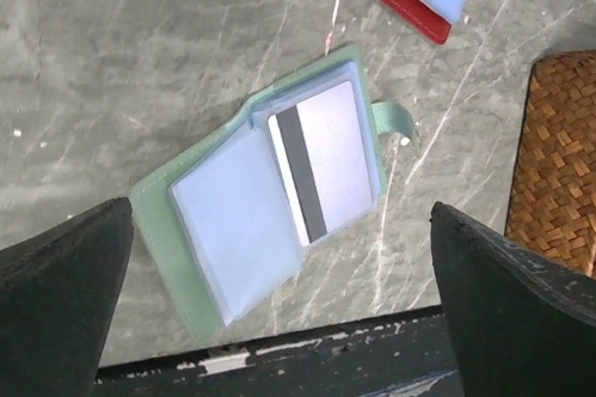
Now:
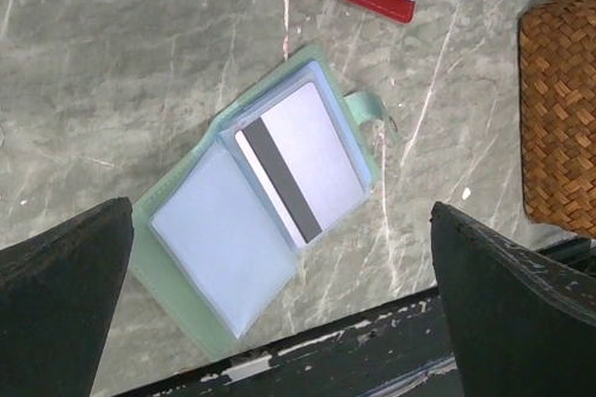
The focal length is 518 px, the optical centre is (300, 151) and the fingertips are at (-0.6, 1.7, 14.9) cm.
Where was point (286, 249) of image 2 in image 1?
[295, 243]
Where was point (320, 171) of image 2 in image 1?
[338, 172]
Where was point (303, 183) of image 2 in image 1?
[321, 181]
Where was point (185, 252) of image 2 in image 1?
[199, 227]
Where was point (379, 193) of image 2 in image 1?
[381, 206]
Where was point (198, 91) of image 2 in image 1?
[239, 67]
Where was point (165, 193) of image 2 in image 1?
[191, 162]
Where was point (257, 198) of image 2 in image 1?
[278, 186]
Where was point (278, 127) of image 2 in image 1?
[310, 119]
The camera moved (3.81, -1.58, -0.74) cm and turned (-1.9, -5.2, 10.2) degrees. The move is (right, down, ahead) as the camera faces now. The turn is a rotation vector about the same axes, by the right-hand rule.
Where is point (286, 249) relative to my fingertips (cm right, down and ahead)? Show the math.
Match in image 1: (295, 243)
Lens distortion: small
Without the rotation = (295, 243) rotated by (1.9, 5.2, -10.2) degrees = (357, 221)
Disparity in x = 357 - 286 = 71 px
Pixels from centre = 357 - 300 = 57 px
Depth = (focal length * move right - pixels from centre * move ahead) / disparity = (518 * 3.81 - 57 * (-0.74)) / 71 = (1973.58 - (-42.18)) / 71 = 2015.76 / 71 = 28.4 cm
Right of the camera = (x - centre x) * depth / focal length = (286 - 300) * 28.4 / 518 = -0.8 cm
Down from the camera = (y - centre y) * depth / focal length = (249 - 151) * 28.4 / 518 = 5.4 cm
From the fingertips = (right, down, depth) - fingertips = (-0.8, 5.4, 28.4) - (-0.6, 1.7, 14.9) = (-0.2, 3.7, 13.5) cm
If I closed now, would that point be between the fingertips? no
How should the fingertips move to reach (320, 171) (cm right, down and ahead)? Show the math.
Match in image 1: (338, 172)
Lens distortion: small
Without the rotation = (338, 172) rotated by (1.9, 5.2, -10.2) degrees = (387, 144)
Disparity in x = 387 - 320 = 67 px
Pixels from centre = 387 - 300 = 87 px
Depth = (focal length * move right - pixels from centre * move ahead) / disparity = (518 * 3.81 - 87 * (-0.74)) / 67 = (1973.58 - (-64.38)) / 67 = 2037.96 / 67 = 30.4 cm
Right of the camera = (x - centre x) * depth / focal length = (320 - 300) * 30.4 / 518 = 1.2 cm
Down from the camera = (y - centre y) * depth / focal length = (171 - 151) * 30.4 / 518 = 1.2 cm
From the fingertips = (right, down, depth) - fingertips = (1.2, 1.2, 30.4) - (-0.6, 1.7, 14.9) = (1.8, -0.5, 15.5) cm
If I closed now, would that point be between the fingertips? no
